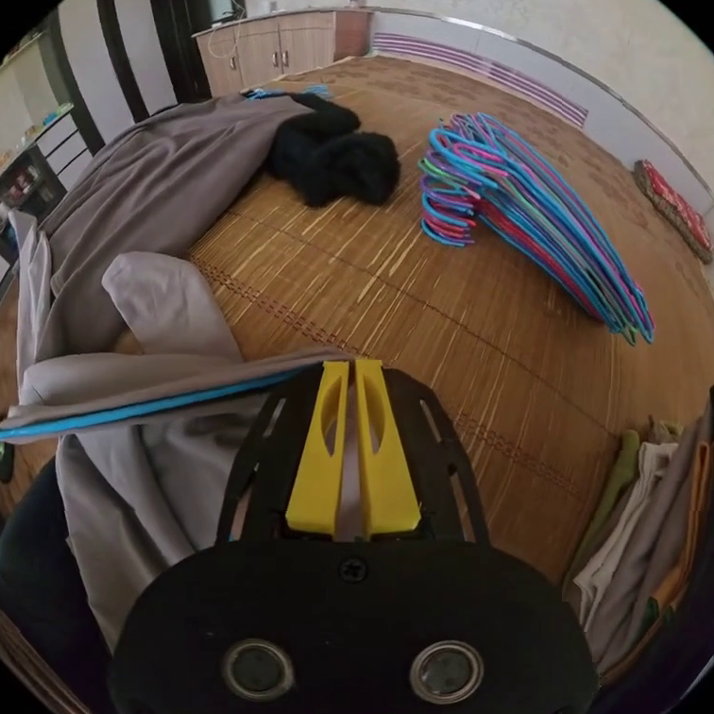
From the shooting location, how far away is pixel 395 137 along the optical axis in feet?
1.550

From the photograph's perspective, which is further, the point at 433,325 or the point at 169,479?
the point at 433,325

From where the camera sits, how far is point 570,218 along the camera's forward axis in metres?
0.228

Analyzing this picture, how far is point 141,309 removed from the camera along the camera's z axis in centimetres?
25.1

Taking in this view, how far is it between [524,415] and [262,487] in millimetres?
301

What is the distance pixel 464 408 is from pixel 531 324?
16.4 cm

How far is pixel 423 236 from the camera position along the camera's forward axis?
1.138ft

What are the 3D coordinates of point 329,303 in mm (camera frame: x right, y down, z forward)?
(-32, -61, 294)

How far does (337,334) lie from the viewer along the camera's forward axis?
280mm

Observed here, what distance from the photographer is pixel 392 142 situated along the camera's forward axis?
0.390 metres

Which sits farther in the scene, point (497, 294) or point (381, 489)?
point (497, 294)

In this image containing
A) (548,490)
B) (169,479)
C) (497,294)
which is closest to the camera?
(169,479)

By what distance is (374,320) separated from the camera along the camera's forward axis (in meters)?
0.291

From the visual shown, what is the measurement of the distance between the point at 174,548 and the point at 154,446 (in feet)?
0.341

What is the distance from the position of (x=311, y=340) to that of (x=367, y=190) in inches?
9.50

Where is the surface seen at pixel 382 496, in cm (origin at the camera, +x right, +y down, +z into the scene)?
(0.7, 3.7, 6.4)

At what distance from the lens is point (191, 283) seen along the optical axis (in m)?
0.269

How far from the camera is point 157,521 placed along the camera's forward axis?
0.588 ft

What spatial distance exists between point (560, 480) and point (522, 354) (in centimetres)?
16.4

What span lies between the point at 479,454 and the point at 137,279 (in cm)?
44.0

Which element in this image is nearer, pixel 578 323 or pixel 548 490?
pixel 548 490

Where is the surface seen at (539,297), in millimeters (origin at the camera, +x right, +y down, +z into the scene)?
(271, -89, 330)

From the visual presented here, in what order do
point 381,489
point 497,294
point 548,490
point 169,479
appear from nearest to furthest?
point 381,489
point 169,479
point 548,490
point 497,294
